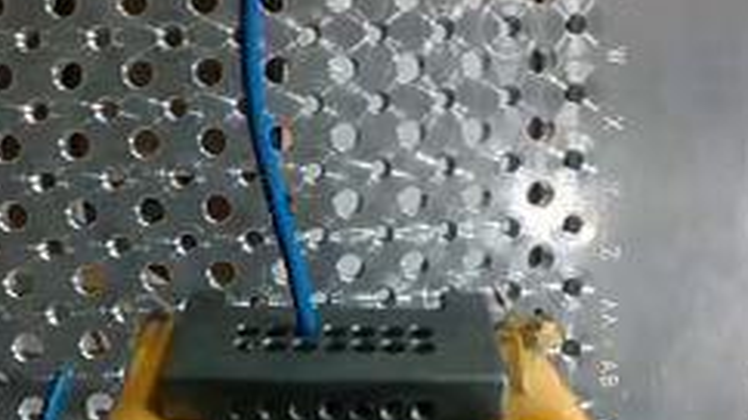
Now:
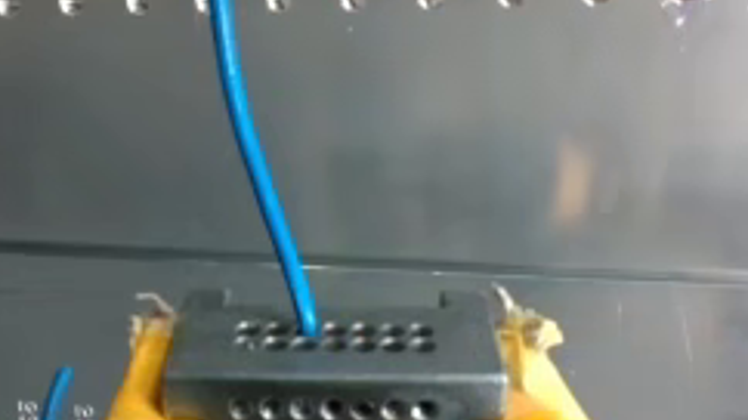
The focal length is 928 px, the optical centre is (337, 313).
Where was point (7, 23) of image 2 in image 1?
out of view
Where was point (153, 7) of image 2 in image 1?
out of view
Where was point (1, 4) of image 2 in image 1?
out of view
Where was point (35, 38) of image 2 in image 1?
out of view
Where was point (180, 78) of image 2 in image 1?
out of view
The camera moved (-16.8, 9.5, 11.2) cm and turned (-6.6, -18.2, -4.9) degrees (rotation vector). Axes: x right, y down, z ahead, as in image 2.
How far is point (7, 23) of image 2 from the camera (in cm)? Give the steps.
Match in image 1: out of view, so can't triangulate
Depth ≈ 27.0 cm
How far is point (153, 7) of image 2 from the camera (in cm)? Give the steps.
Match in image 1: out of view, so can't triangulate
Depth ≈ 25.8 cm
